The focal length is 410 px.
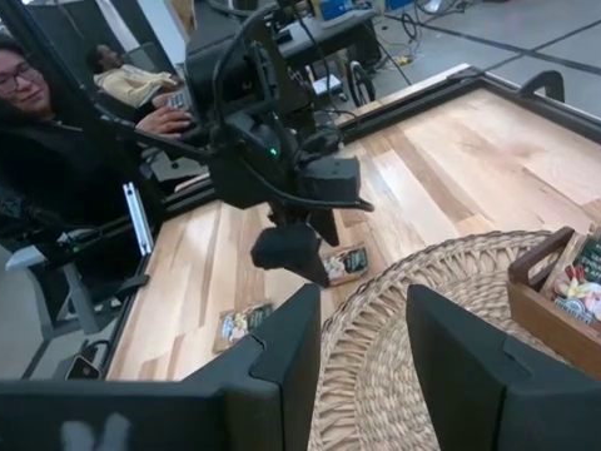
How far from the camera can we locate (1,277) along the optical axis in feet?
11.609

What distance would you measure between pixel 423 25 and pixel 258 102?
521.8 cm

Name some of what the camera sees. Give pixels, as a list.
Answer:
- person (16, 125)

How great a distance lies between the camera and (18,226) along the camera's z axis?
88.0 cm

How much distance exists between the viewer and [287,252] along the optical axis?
15.56 inches

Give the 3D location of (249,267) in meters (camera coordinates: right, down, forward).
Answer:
(-0.075, 0.063, 0.614)

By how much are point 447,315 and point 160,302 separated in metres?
0.612

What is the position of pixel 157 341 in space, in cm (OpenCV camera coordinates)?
(-19.4, 15.7, 56.1)

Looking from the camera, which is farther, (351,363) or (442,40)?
(442,40)

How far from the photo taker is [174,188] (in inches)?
37.68

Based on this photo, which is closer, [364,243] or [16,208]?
[364,243]

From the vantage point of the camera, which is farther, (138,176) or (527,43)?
(527,43)

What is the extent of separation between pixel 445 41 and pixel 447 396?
4.614 meters

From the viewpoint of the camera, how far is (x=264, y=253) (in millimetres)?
402

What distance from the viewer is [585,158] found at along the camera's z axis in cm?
50.0

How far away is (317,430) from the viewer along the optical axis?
355mm

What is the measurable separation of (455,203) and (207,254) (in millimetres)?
406

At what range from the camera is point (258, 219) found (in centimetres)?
72.4
